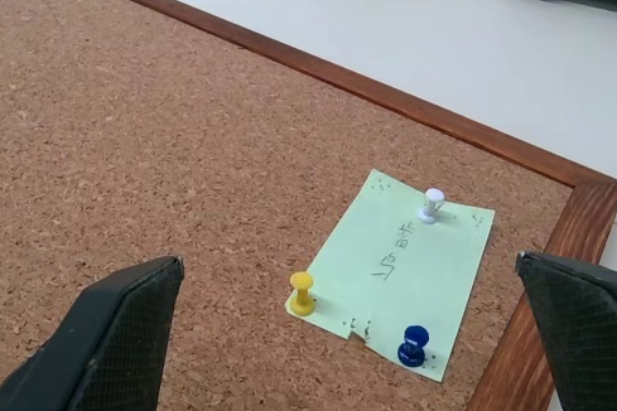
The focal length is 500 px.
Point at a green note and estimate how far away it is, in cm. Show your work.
Location: (401, 270)
Edges: (323, 245), (468, 297)
Apparent size = √((468 − 323)² + (297 − 245)²) = 154 px
Real size ≈ 5.0 cm
Distance = focal length × real size / apparent size = 500 × 5.0 / 154 = 16.2 cm
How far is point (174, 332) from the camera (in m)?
0.14
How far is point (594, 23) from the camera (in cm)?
40.3
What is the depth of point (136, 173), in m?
0.19
